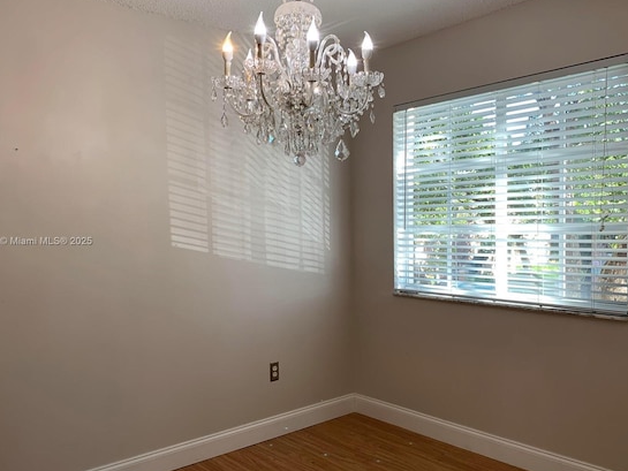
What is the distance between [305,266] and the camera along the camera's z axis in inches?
140

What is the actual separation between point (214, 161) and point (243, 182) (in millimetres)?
227

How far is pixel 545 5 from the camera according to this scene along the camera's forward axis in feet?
9.11

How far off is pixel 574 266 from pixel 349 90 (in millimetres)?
1552

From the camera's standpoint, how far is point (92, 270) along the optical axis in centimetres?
269

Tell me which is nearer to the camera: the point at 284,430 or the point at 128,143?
the point at 128,143

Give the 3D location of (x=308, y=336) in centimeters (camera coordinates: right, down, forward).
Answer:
(-4, 69, 359)

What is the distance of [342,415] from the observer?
3.76m

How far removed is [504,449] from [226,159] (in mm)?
2310

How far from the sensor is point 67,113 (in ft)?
8.56

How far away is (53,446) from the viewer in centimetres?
257

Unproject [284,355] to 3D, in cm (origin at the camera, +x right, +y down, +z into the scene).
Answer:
(-20, 78, 346)

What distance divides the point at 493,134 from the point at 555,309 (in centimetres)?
102

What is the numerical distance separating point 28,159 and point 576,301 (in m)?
2.77

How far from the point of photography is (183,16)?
9.66 ft

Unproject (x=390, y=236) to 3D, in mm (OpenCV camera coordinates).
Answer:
(510, 8, 3561)

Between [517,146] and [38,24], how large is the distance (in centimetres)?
249

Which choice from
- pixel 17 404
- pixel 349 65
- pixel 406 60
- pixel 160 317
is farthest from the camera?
pixel 406 60

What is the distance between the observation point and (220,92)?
3.10 metres

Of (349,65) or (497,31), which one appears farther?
(497,31)

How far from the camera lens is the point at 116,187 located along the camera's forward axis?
2.76 m

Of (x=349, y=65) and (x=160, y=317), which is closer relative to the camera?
(x=349, y=65)

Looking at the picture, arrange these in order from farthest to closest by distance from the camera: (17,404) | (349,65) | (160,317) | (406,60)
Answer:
1. (406,60)
2. (160,317)
3. (17,404)
4. (349,65)
